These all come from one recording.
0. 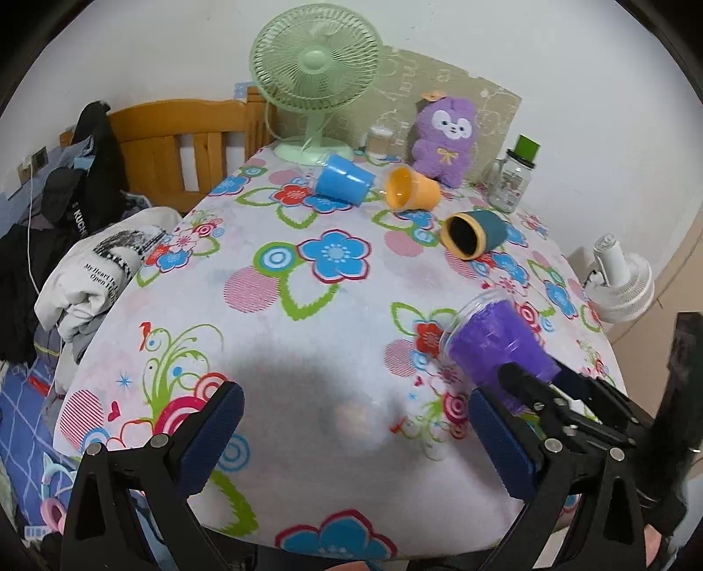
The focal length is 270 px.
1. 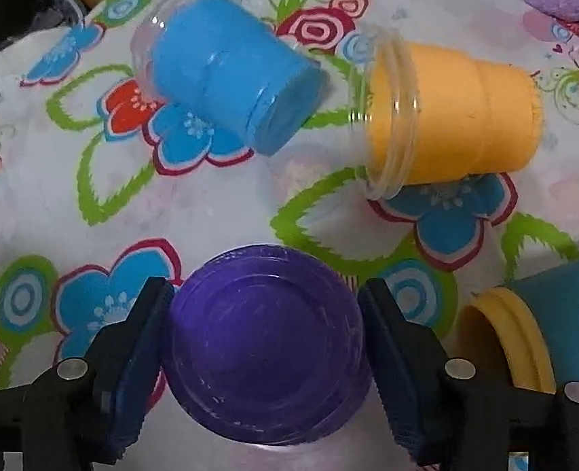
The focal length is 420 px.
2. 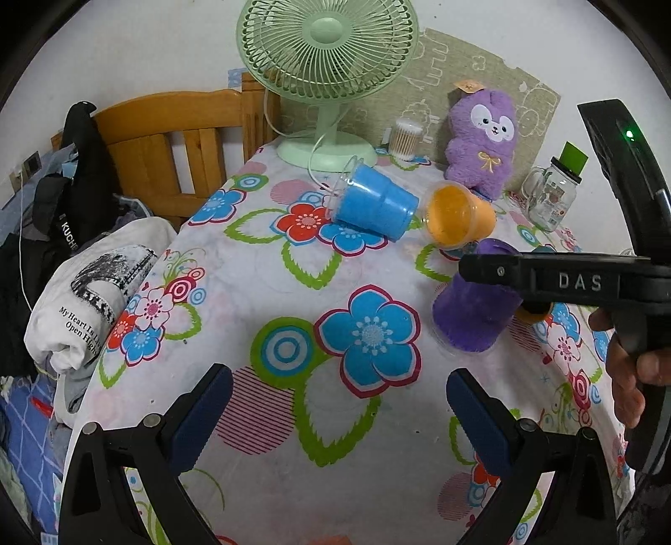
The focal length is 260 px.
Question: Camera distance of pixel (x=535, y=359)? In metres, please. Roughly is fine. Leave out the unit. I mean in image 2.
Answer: 0.20

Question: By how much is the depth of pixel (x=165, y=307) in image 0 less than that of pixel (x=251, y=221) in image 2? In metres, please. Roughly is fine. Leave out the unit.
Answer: 0.05

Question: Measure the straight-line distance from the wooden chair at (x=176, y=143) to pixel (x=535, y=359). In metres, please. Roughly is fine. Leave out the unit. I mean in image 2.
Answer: 0.80

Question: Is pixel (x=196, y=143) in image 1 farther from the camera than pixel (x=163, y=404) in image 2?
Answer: Yes.

